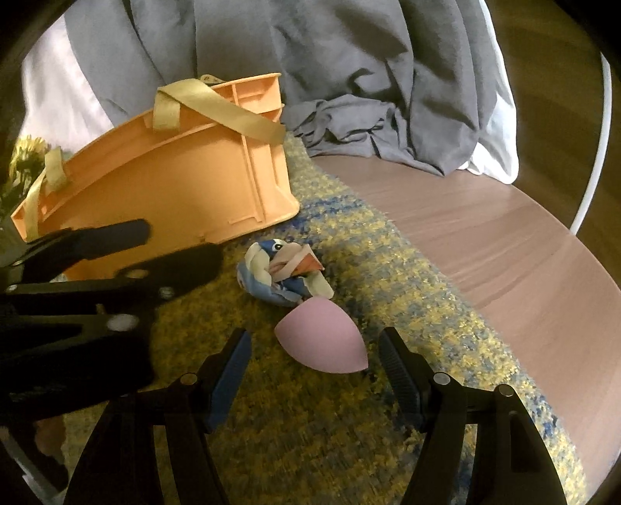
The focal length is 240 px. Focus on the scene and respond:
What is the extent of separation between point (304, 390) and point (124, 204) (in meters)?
0.196

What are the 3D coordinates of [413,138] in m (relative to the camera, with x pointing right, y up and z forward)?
(0.161, 0.208, 0.324)

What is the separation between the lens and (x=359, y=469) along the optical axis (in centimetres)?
8.6

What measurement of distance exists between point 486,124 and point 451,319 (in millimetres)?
338

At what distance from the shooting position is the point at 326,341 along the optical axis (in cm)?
11.6

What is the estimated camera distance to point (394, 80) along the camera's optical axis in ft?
0.954

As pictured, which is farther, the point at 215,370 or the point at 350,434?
the point at 350,434

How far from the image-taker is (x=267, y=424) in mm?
108

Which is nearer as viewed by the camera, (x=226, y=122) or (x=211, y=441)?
(x=211, y=441)

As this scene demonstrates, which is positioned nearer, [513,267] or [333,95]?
[513,267]

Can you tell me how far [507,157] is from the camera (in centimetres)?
27.5

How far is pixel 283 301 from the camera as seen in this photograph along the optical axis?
146mm

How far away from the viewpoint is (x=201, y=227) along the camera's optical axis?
0.202 m

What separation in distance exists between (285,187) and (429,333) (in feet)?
0.606

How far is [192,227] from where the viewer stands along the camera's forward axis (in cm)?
19.8

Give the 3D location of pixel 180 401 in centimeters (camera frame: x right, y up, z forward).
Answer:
(-4.3, -4.3, 5.9)

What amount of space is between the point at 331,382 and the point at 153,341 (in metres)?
0.136
